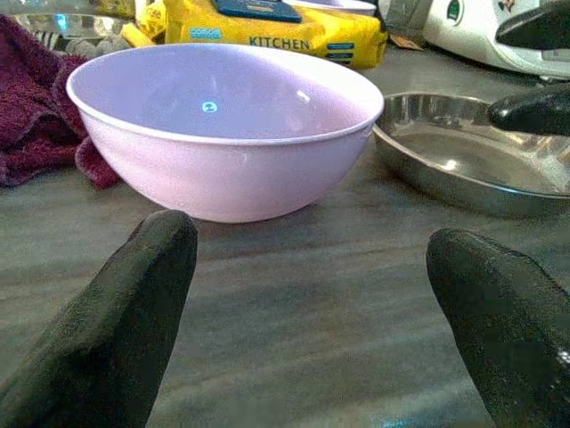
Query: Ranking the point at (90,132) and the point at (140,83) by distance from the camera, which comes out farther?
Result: The point at (140,83).
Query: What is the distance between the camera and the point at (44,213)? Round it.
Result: Roughly 17 cm.
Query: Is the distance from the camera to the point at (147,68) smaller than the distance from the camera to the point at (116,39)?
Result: Yep.
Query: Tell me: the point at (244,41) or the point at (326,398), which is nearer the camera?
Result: The point at (326,398).
